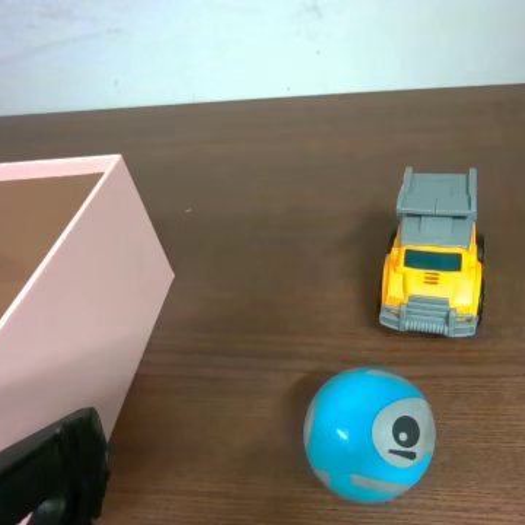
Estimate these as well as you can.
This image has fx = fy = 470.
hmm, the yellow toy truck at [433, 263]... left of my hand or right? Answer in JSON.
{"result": "right"}
